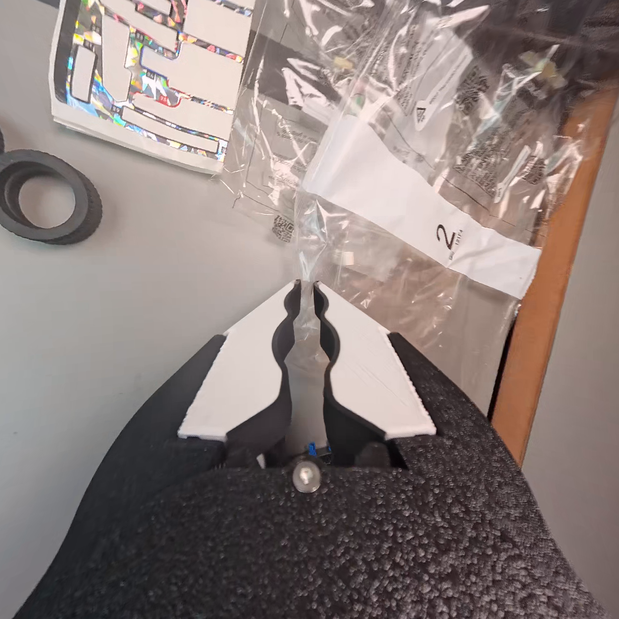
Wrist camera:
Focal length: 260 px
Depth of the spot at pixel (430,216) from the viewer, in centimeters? 18.4 cm
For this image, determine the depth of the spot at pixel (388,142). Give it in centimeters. 16.5 cm
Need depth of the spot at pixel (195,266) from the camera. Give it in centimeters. 16.2 cm
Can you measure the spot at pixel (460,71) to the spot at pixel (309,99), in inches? 4.3 in
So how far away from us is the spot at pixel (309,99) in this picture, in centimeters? 16.0 cm
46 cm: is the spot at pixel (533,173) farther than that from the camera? no
